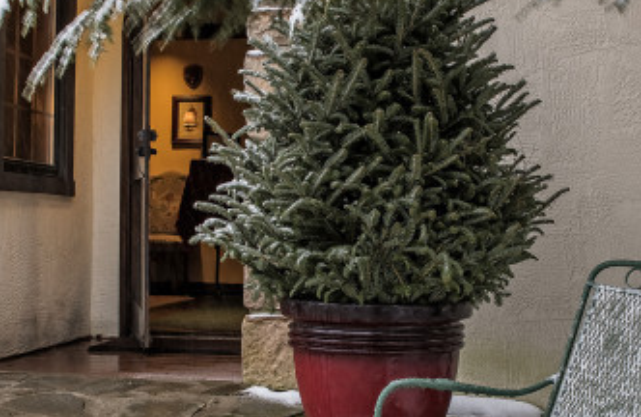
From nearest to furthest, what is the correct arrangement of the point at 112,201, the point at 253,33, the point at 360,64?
the point at 360,64 → the point at 253,33 → the point at 112,201

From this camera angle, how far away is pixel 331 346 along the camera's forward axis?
333 cm

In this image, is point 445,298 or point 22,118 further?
point 22,118

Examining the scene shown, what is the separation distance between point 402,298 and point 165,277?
6.45 m

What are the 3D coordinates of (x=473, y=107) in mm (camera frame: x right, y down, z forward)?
(491, -323, 3380)

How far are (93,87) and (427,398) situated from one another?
417cm

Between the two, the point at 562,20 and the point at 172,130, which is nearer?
the point at 562,20

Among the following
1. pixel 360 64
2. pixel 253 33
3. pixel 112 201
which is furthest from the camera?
pixel 112 201

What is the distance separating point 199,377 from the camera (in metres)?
5.15

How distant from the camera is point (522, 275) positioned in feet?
14.6

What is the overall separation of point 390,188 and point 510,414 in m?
1.44

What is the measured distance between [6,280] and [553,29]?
3157mm

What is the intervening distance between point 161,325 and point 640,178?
372cm

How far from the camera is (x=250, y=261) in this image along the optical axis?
3413 mm

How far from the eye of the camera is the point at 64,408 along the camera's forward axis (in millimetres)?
4263

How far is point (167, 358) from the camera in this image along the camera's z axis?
234 inches

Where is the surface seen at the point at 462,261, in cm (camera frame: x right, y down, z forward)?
(44, 17, 328)

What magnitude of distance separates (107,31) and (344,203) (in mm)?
1307

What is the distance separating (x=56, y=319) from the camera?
640 centimetres

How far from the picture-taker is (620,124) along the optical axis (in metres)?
4.42

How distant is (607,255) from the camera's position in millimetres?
4439

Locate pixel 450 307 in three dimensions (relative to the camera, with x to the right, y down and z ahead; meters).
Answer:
(0.42, 0.32, 3.36)

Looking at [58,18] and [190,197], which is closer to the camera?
[58,18]
